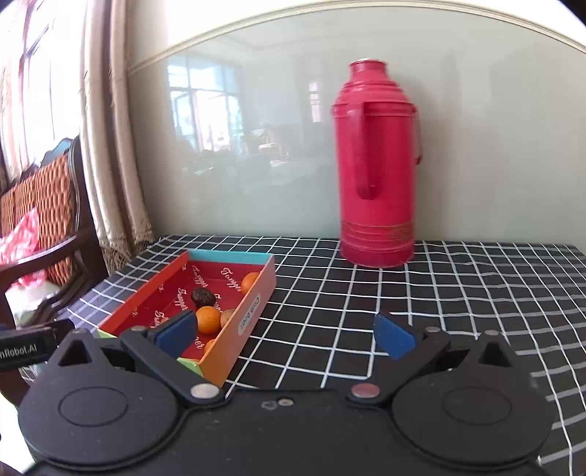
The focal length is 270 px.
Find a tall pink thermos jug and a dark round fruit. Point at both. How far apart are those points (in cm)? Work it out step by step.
Tall pink thermos jug: pixel (373, 113), depth ≈ 35.3 cm
Dark round fruit: pixel (202, 296), depth ≈ 38.3 cm
Offset in the image plane ≈ 36.9 cm
Depth offset = 38.3 - 35.3 = 3.0 cm
Distance = sqrt(offset in the image plane^2 + depth offset^2) = sqrt(36.9^2 + 3.0^2) = 37.0 cm
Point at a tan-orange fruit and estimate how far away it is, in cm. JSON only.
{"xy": [208, 316], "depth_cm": 32.8}
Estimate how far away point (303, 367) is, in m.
0.28
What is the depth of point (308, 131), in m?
0.54
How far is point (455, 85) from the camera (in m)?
0.40
